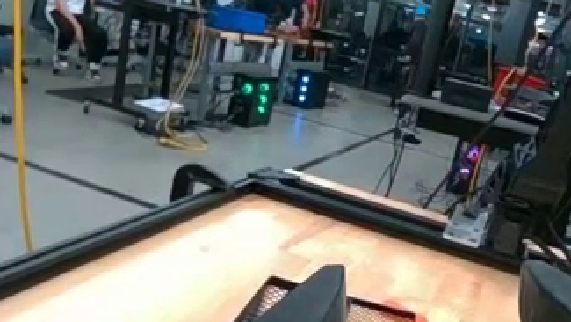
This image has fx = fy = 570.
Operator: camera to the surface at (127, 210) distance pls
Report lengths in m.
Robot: 2.900 metres
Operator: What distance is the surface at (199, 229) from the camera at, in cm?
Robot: 66.6 centimetres
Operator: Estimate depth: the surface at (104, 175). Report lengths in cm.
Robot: 332.8 centimetres
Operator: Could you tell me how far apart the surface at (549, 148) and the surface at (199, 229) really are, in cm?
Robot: 41.6 centimetres
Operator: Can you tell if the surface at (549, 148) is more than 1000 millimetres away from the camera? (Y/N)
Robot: N
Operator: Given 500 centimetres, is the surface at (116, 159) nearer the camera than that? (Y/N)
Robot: Y
